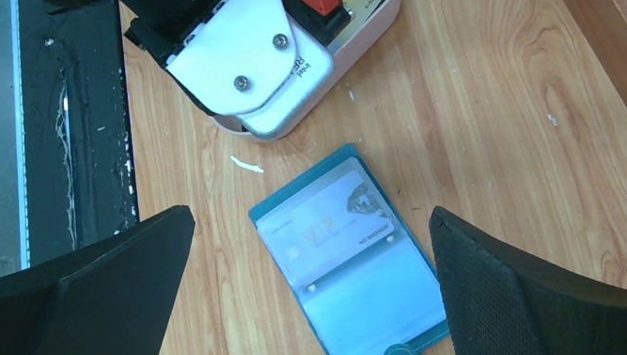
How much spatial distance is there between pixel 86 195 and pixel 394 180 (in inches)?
11.32

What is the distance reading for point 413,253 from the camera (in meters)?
0.296

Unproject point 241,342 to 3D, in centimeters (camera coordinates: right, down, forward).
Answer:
(-5.8, 13.2, 33.1)

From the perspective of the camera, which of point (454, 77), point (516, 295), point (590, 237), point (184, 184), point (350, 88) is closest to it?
point (516, 295)

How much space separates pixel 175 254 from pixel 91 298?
0.047 meters

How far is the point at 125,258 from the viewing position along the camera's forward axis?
10.4 centimetres

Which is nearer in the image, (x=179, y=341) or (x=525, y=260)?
(x=525, y=260)

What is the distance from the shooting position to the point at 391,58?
0.328 m

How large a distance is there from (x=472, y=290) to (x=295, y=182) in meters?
0.230

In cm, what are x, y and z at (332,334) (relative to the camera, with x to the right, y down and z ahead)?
(1.4, 11.6, 30.3)

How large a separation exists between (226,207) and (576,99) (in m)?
0.287

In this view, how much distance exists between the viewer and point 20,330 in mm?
69

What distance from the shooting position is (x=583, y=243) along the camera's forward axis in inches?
10.86

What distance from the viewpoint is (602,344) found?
57 mm

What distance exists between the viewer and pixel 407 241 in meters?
0.298

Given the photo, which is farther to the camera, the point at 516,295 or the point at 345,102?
the point at 345,102

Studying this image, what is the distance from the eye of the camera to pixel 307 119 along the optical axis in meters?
0.340

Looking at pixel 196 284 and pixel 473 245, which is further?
pixel 196 284

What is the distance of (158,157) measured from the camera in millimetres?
373

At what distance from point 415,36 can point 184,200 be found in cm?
24.2

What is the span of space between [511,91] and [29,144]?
0.451m

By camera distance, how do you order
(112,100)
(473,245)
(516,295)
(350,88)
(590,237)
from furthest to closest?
(112,100), (350,88), (590,237), (473,245), (516,295)

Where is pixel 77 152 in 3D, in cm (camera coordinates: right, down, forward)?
(-23.0, -2.5, 39.6)
